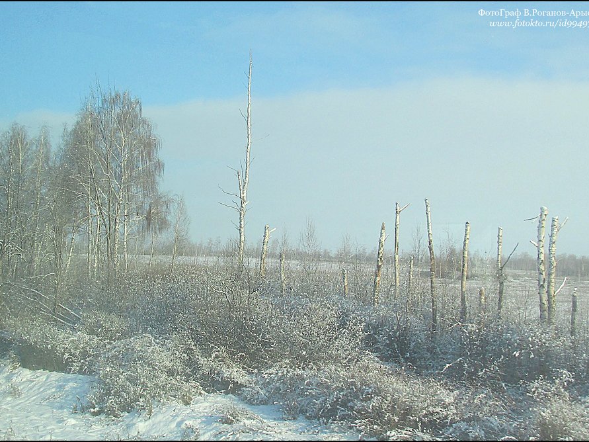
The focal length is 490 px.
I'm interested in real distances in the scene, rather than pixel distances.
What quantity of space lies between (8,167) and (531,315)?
18.6 metres

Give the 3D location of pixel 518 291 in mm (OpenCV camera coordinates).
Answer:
(6827, 2158, 15451)

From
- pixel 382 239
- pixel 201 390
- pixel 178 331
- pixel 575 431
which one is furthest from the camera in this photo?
pixel 382 239

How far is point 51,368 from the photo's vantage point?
1053 centimetres

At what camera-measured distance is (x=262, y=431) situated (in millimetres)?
6563

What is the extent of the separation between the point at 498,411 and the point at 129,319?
344 inches

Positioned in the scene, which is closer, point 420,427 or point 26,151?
point 420,427

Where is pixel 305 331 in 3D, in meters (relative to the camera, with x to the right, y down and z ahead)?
(0.20, 2.24, 9.89)

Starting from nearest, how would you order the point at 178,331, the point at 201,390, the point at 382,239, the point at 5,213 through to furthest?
the point at 201,390 → the point at 178,331 → the point at 382,239 → the point at 5,213

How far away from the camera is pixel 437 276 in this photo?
59.7 ft

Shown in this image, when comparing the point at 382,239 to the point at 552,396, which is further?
the point at 382,239

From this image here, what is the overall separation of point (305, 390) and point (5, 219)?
14379 mm

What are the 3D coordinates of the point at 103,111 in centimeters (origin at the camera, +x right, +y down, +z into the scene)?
(-789, -452, 1957)

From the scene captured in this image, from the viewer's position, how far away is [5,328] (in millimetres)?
12151

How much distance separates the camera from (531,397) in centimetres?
768

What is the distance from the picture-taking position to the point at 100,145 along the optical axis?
20.2 m

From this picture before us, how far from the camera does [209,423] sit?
703 cm

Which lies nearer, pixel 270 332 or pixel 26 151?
pixel 270 332

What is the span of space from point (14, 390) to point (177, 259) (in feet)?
57.2

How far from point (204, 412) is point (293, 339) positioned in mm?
2685

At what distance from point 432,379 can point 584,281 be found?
19.6 feet

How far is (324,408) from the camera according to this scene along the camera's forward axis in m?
7.40

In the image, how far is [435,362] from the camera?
1017cm
